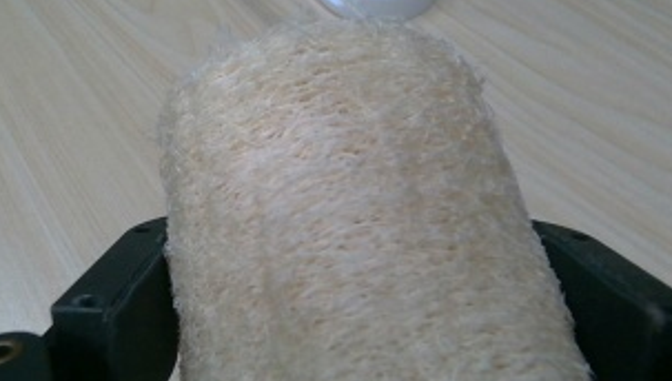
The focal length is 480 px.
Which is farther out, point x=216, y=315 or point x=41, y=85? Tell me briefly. Of point x=216, y=315 and point x=41, y=85, the one with the larger depth is point x=41, y=85.
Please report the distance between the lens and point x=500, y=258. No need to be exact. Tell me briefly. The depth of point x=500, y=258 is 3 inches.
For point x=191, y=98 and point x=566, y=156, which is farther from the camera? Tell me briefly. Of point x=191, y=98 and point x=566, y=156, the one sitting further away is point x=566, y=156.
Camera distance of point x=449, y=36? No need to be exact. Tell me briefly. From the viewpoint of this photo, point x=449, y=36 is 10 inches away.
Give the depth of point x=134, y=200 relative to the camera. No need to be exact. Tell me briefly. Point x=134, y=200 sits 7 inches from the camera.
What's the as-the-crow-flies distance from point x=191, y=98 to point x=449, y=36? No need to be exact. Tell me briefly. The distance from point x=191, y=98 to point x=449, y=36 is 8 inches.
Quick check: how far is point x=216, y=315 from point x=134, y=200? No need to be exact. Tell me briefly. A straight line from point x=216, y=315 to point x=134, y=200 would be 6 inches long.
